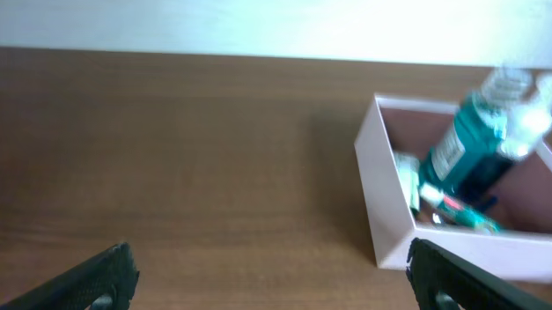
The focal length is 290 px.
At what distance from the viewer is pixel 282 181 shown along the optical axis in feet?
1.261

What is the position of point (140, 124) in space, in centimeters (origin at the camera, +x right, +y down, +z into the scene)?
(-20.8, -4.7, 43.7)

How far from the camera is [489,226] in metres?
0.321

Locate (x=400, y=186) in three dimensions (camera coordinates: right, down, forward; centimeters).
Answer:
(12.0, 3.0, 27.5)

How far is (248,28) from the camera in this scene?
57.2cm

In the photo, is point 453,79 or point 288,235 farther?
point 453,79

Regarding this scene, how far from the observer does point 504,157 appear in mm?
314

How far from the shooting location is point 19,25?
0.543m

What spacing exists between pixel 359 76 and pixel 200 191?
40.5 cm

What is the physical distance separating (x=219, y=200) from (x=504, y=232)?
35.9 cm

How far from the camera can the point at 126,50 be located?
58.1 cm

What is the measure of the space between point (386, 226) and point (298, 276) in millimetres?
106

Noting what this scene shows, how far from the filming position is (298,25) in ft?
1.875

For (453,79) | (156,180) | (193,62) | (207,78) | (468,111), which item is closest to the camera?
(468,111)

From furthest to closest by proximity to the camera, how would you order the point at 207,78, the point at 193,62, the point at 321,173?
the point at 193,62, the point at 207,78, the point at 321,173

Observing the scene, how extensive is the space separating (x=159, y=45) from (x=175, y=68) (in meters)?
0.081

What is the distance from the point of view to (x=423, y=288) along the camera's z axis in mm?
88

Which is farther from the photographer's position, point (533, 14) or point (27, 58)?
point (533, 14)

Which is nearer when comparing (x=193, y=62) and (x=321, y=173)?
(x=321, y=173)

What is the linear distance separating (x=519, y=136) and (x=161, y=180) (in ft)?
1.388

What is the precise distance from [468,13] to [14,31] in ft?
2.942

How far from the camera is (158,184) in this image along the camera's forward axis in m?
0.366

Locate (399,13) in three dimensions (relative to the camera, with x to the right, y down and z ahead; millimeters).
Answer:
(245, -281, 565)
